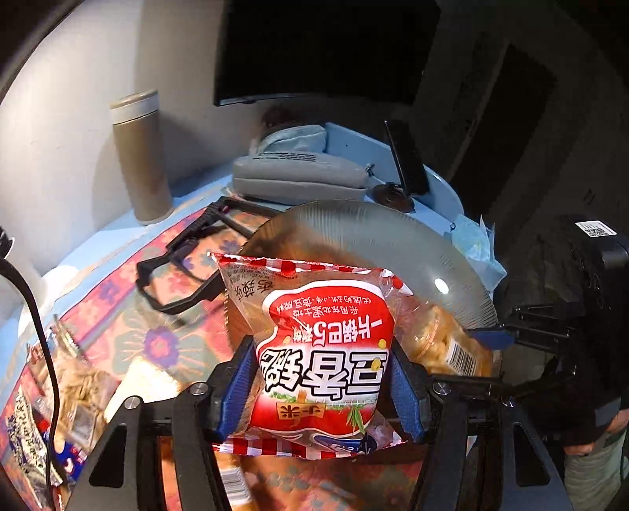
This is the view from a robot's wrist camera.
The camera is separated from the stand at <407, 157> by 39.6 cm.
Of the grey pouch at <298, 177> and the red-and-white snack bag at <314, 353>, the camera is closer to the red-and-white snack bag.
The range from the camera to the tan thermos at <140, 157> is 22.4 cm.
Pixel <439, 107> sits 119.9 cm from the camera.
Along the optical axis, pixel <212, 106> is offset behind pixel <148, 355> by 13.5 cm.
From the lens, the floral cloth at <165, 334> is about 20.8 cm away.
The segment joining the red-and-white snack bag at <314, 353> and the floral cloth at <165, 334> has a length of 19.5 cm.
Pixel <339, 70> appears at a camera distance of 36.5 cm.
